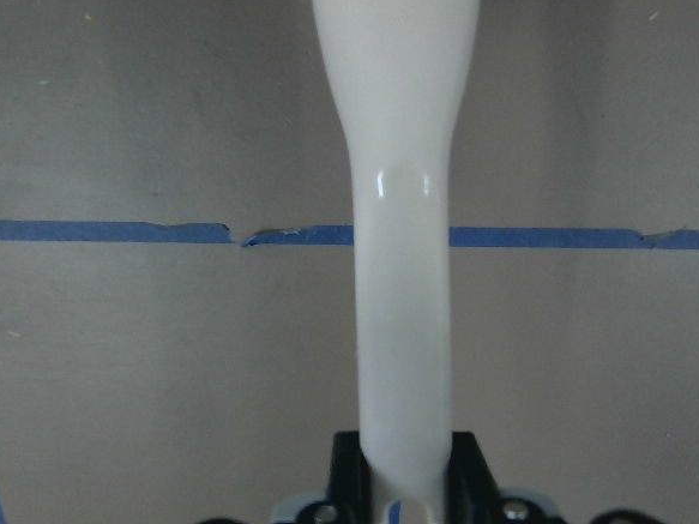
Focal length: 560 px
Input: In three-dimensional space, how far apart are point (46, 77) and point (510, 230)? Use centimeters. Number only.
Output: 20.9
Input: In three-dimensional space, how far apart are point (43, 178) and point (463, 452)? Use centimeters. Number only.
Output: 21.5
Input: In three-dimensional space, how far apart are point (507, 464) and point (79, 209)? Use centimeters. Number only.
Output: 25.9
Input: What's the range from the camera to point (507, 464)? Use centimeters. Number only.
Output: 31.1
